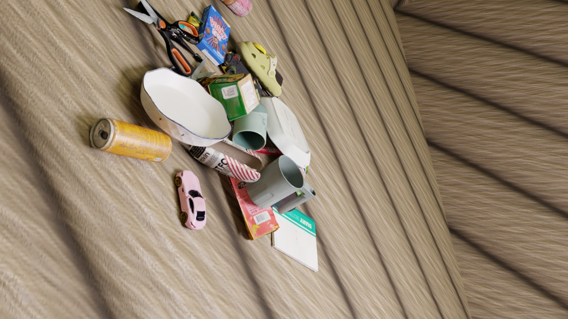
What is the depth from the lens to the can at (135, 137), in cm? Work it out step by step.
Opposite edges: (90, 131), (171, 150)
Physical span across the line of sight ≈ 14.8 cm
Apparent span = √((171 − 90)² + (150 − 131)²) = 83 px
Focal length ≈ 500 px
Depth = focal length × physical span / apparent span = 500 × 14.8 / 83 = 89.2 cm
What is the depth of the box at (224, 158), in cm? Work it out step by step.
Opposite edges: (187, 146), (257, 180)
Physical span across the line of sight ≈ 16.7 cm
Apparent span = √((257 − 187)² + (180 − 146)²) = 78 px
Depth = focal length × physical span / apparent span = 500 × 16.7 / 78 = 107.1 cm
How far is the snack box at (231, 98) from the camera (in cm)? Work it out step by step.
Opposite edges: (212, 75), (244, 115)
Physical span across the line of sight ≈ 12.1 cm
Apparent span = √((244 − 212)² + (115 − 75)²) = 51 px
Depth = focal length × physical span / apparent span = 500 × 12.1 / 51 = 118.6 cm
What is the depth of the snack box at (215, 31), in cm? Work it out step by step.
Opposite edges: (210, 5), (219, 65)
Physical span across the line of sight ≈ 15.9 cm
Apparent span = √((219 − 210)² + (65 − 5)²) = 61 px
Depth = focal length × physical span / apparent span = 500 × 15.9 / 61 = 130.3 cm
